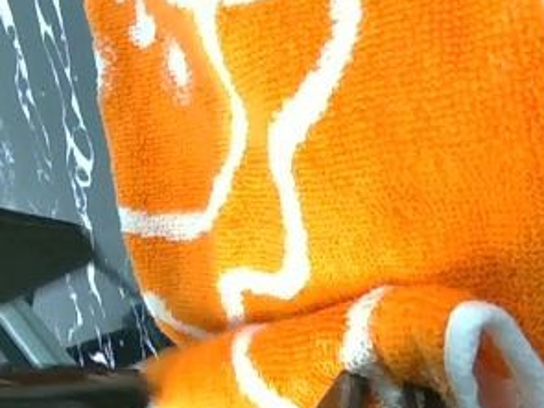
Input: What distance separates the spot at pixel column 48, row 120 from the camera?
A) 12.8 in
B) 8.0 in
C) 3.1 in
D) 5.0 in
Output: A
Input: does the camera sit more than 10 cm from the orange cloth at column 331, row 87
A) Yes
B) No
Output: A
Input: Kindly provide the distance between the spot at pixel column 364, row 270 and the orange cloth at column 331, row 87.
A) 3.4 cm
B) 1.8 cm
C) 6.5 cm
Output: A
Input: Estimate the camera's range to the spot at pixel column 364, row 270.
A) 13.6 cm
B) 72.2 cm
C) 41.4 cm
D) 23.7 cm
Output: A
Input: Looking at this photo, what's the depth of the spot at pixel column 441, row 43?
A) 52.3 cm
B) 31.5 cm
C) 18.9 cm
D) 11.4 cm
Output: D
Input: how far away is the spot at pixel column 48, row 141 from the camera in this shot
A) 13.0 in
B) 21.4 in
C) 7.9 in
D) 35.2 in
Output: A
